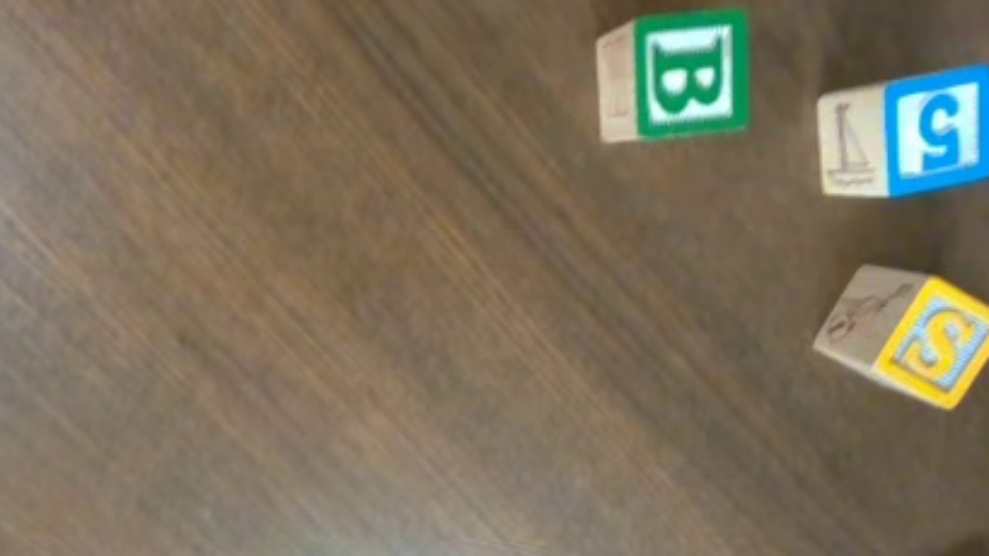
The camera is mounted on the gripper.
Prompt: Can the hand, opened 7 cm, get around the green-edged cube at (x=673, y=61)?
[A] Yes
[B] No
Response: A

